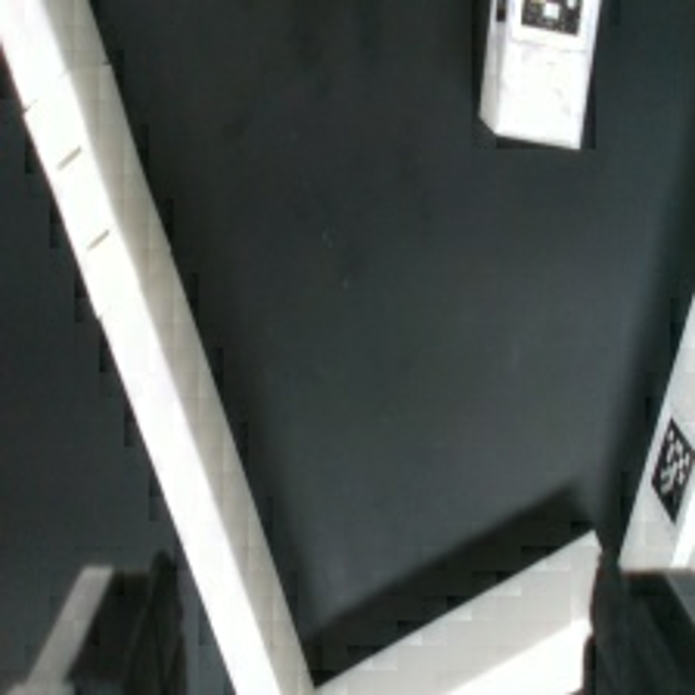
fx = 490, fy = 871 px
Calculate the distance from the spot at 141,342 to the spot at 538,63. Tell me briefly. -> 16.4 centimetres
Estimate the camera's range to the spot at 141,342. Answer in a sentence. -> I'd say 20.2 centimetres.
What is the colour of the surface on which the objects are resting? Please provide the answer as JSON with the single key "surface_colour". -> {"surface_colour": "dark grey"}
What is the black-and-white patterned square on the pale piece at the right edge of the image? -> It appears to be a printed fiducial marker, similar to a QR code.
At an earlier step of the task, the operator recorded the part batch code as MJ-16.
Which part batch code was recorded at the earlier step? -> The recorded part batch code was MJ-16.
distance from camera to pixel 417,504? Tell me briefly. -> Approximately 24.0 centimetres.
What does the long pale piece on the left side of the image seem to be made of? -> It seems to be made of a rigid material with a smooth white finish, although the exact material cannot be confirmed.
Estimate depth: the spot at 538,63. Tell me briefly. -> Roughly 17.1 centimetres from the viewpoint.
